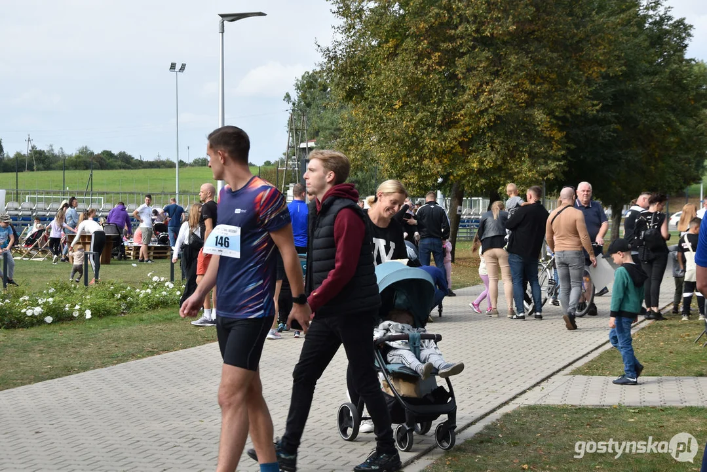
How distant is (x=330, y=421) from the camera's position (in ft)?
22.1

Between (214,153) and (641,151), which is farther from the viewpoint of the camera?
(641,151)

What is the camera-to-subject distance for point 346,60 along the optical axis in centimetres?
3222

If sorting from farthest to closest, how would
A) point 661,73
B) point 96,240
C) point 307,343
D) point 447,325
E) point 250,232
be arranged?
1. point 661,73
2. point 96,240
3. point 447,325
4. point 307,343
5. point 250,232

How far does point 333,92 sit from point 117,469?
29.2m

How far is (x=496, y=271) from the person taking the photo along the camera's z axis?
14367 mm

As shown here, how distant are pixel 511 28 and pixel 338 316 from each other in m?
23.3

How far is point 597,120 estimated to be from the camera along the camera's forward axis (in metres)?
32.8

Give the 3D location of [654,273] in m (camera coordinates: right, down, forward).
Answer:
(4.72, 0.58, 13.61)

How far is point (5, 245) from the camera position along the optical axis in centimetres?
2109

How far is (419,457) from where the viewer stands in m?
5.70

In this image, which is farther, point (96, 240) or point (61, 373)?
point (96, 240)

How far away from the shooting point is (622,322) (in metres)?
8.21

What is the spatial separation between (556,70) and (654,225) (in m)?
15.8

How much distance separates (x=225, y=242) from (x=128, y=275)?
1872cm

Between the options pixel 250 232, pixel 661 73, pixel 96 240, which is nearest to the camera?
pixel 250 232

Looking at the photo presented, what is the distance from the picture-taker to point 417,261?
294 inches

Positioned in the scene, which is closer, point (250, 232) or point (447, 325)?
point (250, 232)

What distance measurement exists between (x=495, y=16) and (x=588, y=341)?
57.8 feet

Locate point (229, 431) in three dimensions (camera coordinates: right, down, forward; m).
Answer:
(-0.64, 1.01, 4.47)

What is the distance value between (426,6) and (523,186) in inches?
262

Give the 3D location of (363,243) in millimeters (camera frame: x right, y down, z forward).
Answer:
(59, 45, 5230)

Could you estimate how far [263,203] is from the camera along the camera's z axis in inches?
178
